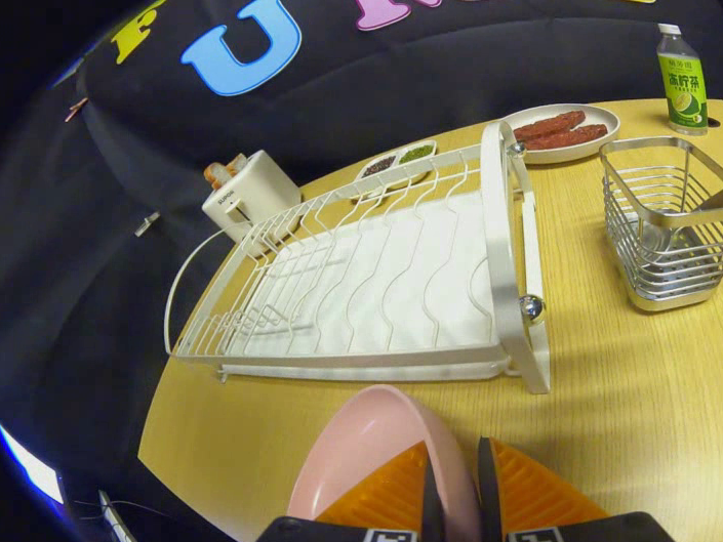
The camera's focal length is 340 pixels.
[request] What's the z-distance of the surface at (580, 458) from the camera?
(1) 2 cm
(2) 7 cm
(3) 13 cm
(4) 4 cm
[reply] (3)
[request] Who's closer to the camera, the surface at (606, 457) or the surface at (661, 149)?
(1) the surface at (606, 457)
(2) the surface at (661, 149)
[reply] (1)
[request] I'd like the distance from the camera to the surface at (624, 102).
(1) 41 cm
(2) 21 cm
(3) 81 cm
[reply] (1)
